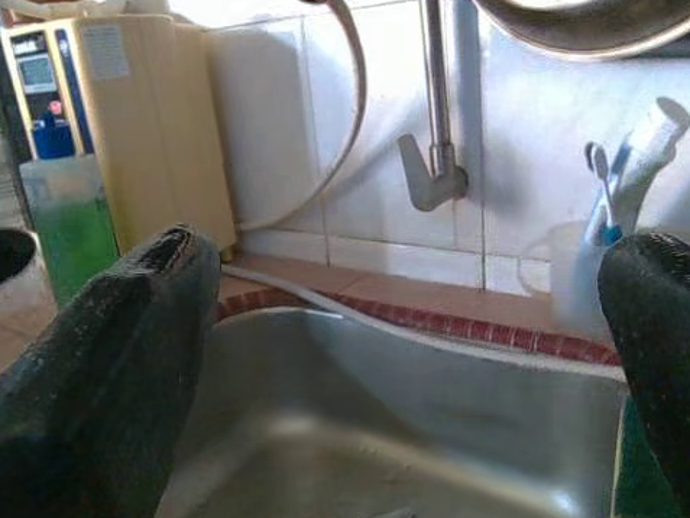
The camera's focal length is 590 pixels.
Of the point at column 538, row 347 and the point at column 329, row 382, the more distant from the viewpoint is the point at column 329, row 382.
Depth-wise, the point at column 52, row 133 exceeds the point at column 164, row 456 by 15.6 inches.
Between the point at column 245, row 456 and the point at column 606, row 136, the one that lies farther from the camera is the point at column 245, row 456.
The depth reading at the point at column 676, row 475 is 3.1 inches.
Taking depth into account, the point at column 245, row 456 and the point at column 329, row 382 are 4.4 inches apart.
